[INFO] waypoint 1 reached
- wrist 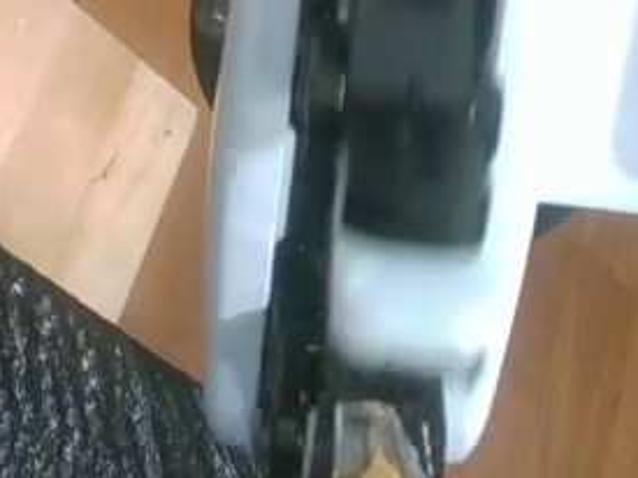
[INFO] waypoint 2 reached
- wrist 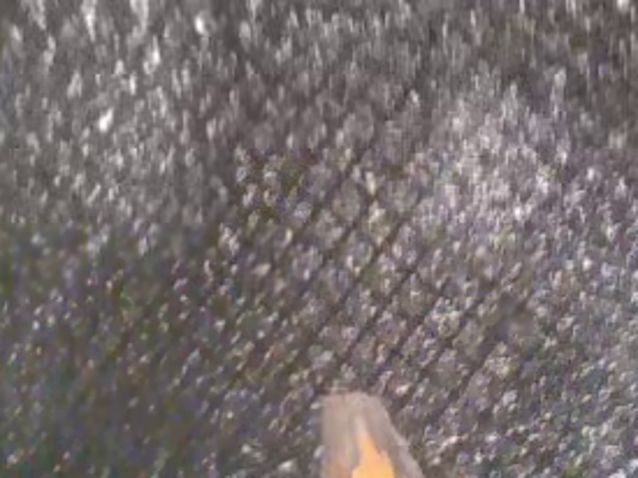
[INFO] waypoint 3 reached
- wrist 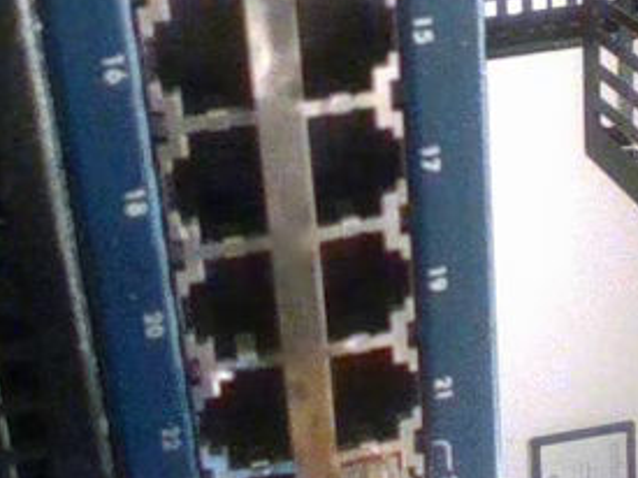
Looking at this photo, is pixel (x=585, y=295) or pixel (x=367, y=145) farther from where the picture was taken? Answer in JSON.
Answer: {"value": "pixel (x=585, y=295)"}
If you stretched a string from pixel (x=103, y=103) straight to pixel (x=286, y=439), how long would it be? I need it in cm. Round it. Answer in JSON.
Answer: {"value_cm": 4}
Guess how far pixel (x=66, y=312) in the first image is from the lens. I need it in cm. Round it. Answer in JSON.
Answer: {"value_cm": 58}
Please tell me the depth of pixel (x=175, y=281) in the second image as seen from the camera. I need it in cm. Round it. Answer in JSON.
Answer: {"value_cm": 34}
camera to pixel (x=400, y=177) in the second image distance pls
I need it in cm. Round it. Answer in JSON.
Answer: {"value_cm": 34}
